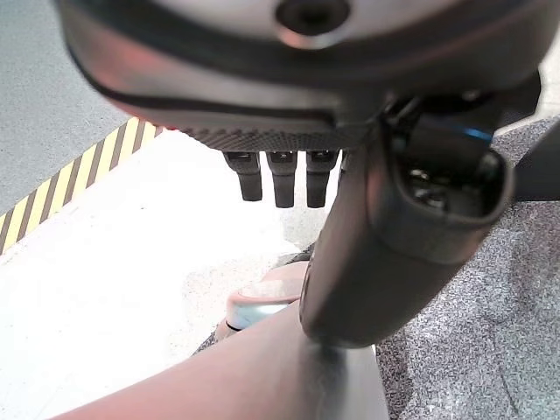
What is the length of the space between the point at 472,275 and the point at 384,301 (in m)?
0.51

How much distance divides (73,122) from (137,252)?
367 mm

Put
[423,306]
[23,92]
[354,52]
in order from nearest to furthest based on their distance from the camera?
[354,52] → [423,306] → [23,92]

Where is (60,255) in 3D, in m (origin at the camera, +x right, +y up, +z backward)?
(-0.464, -0.071, -0.517)

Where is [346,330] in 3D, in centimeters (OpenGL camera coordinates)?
(1.8, -3.8, -9.0)

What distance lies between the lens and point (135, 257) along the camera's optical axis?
1.683ft

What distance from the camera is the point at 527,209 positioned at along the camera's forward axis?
499mm

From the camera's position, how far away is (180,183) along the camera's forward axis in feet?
1.79

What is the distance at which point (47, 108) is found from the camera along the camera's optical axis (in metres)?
0.61

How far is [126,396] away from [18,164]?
2.597 feet

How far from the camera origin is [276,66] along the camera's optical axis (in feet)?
0.15

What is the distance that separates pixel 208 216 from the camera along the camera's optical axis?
1.730 ft

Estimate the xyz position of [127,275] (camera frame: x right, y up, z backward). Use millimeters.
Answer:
(-322, -106, -506)

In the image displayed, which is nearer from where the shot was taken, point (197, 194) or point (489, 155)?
point (489, 155)

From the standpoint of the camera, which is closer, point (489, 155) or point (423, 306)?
point (489, 155)

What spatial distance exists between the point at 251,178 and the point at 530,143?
2.057 ft

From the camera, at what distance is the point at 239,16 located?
0.04 m

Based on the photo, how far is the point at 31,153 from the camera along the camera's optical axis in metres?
0.59

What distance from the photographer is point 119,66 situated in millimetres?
47

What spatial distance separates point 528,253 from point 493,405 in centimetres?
27.3

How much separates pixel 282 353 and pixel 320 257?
43mm

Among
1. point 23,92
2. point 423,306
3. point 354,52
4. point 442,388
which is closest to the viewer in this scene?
point 354,52
